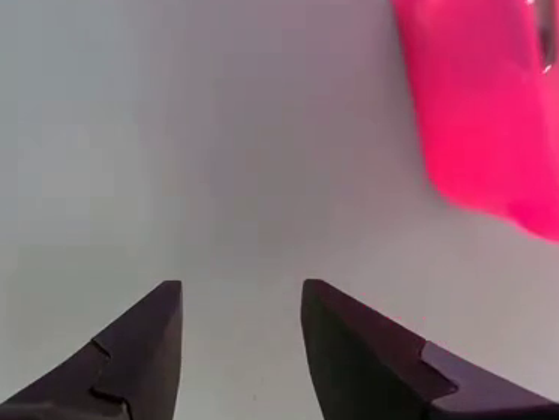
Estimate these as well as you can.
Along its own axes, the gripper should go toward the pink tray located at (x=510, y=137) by 2.8in right and 1.3in up.
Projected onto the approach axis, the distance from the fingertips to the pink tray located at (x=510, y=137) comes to 1.4in.
